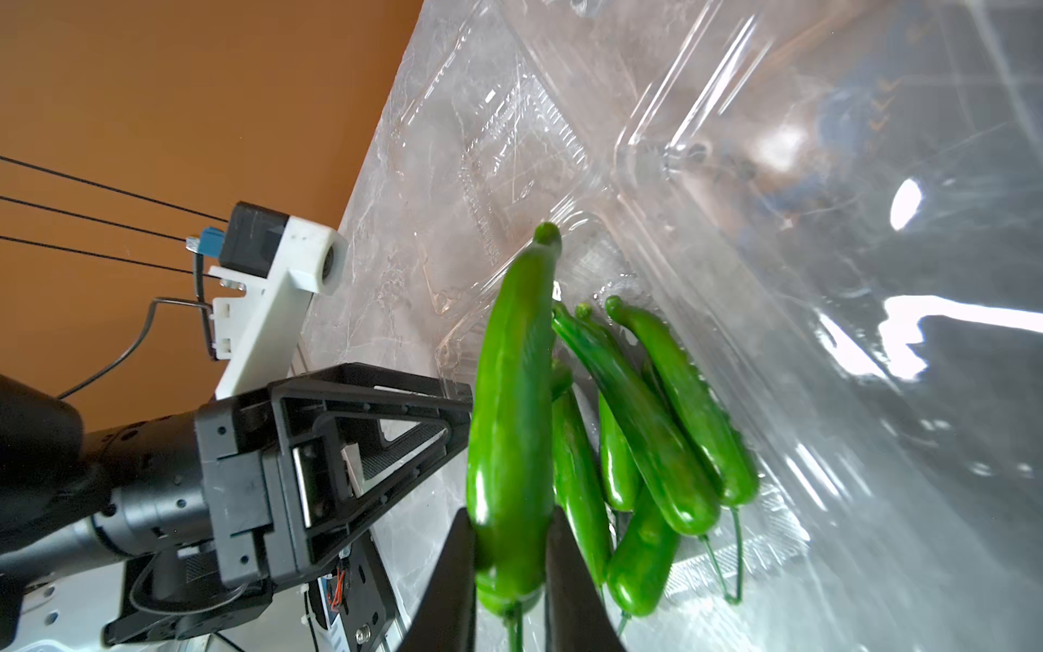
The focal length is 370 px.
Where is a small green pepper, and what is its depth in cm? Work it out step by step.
Location: (704, 419)
Edges: (671, 404), (705, 383)
Span in pixels = sqrt((705 - 671)^2 + (404 - 383)^2) = 40 px
True span ≈ 1.7 cm
Depth = focal length * true span / span in pixels = 370 * 1.7 / 40 = 15.7 cm
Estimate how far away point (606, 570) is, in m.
0.16
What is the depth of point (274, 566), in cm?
13.8
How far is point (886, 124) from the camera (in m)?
0.14
